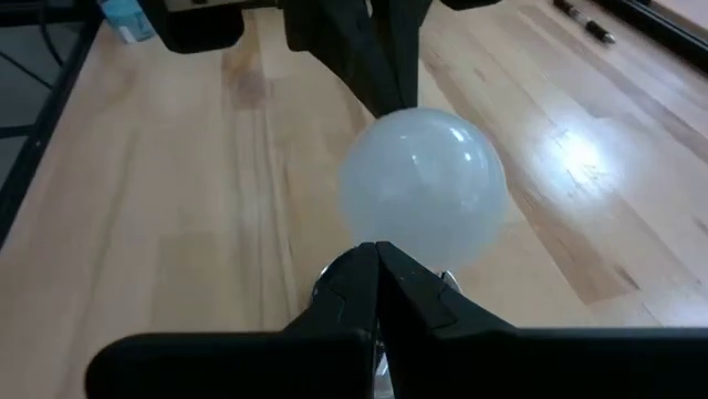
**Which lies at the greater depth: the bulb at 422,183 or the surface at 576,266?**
the surface at 576,266

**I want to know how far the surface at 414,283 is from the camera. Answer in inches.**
approximately 3.1 in

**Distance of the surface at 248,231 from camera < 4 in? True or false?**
false

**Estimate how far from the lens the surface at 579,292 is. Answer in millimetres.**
approximately 242 mm

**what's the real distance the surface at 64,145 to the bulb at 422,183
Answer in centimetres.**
approximately 34.5 cm

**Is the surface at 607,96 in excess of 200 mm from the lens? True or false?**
true

